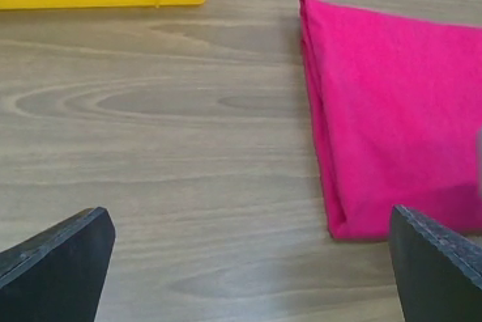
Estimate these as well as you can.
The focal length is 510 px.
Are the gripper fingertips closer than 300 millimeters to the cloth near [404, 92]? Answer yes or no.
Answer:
no
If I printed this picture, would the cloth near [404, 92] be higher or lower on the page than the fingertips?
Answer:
higher
